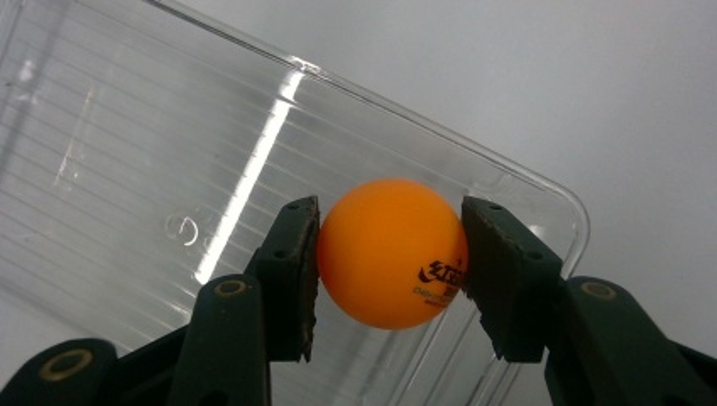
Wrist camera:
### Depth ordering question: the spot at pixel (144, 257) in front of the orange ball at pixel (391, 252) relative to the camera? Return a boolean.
False

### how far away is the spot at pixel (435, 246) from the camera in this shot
The camera is 8.1 centimeters from the spot at pixel (435, 246).

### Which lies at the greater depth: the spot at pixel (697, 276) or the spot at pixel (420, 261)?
The spot at pixel (697, 276), I'd say.

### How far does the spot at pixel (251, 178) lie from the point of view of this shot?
It's 17.4 centimeters away.

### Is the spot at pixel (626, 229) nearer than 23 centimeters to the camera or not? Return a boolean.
True

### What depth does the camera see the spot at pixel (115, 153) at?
Approximately 18.1 centimeters.

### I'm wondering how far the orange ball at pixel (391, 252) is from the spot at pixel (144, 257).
I get 15.6 centimeters.

